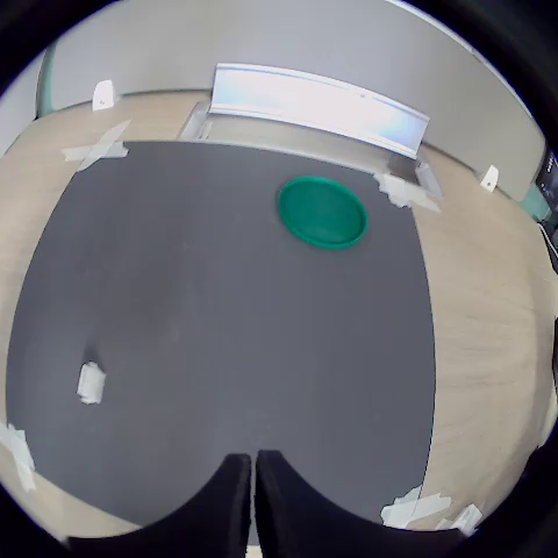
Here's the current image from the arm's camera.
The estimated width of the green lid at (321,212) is 8.8cm.
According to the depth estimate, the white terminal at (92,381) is 18.9cm from the camera.
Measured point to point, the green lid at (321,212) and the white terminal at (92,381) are 24.9cm apart.
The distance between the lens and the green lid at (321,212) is 30.2cm.
